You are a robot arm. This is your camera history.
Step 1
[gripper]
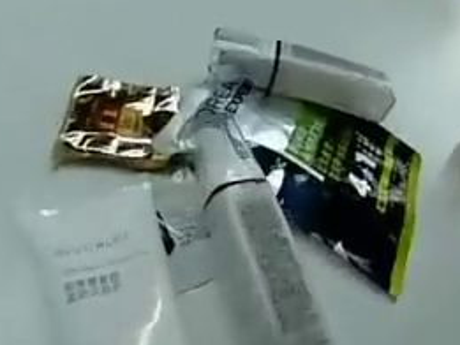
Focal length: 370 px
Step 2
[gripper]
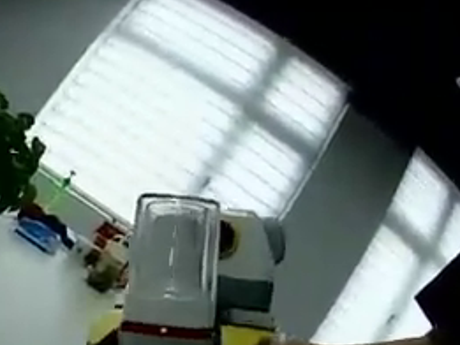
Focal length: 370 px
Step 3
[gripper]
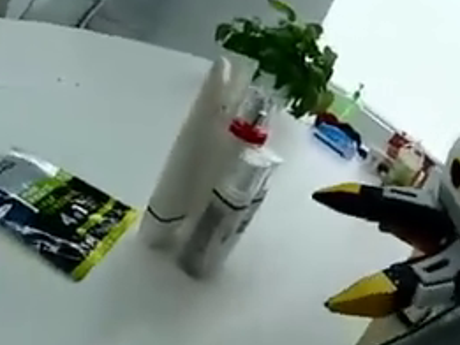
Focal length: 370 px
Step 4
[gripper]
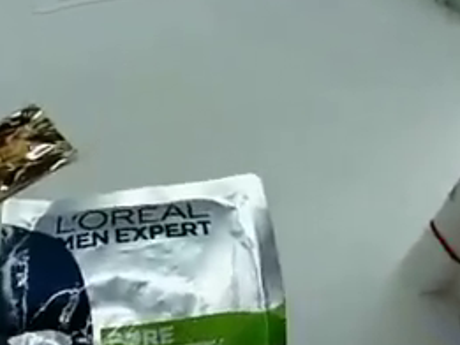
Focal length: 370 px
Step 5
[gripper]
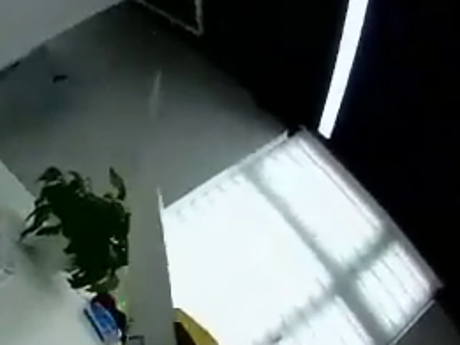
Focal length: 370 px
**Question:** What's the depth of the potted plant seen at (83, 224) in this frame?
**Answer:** ~90.5 cm

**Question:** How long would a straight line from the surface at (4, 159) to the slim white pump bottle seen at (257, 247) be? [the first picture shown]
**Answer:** ~13.9 cm

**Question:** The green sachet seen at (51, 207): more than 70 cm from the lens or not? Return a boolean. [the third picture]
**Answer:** false

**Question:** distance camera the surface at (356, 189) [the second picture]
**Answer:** ~261.6 cm

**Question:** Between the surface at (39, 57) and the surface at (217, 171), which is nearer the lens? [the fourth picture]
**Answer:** the surface at (217, 171)

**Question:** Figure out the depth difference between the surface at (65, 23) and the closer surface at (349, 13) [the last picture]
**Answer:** ~88.4 cm

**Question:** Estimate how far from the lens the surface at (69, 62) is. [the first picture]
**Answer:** ~22.5 cm

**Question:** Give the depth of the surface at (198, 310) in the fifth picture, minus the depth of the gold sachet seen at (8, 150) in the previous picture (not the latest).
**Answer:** 217.3 cm

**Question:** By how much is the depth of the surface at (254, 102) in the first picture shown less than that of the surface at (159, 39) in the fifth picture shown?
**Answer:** 340.9 cm

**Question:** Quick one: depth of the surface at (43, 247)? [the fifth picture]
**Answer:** ~92.4 cm

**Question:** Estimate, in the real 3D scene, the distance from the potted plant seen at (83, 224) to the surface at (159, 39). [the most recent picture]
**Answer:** ~314.4 cm

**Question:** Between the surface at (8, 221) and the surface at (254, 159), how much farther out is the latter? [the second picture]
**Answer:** ~148.0 cm

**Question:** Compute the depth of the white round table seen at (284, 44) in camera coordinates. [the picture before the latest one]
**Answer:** ~30.8 cm

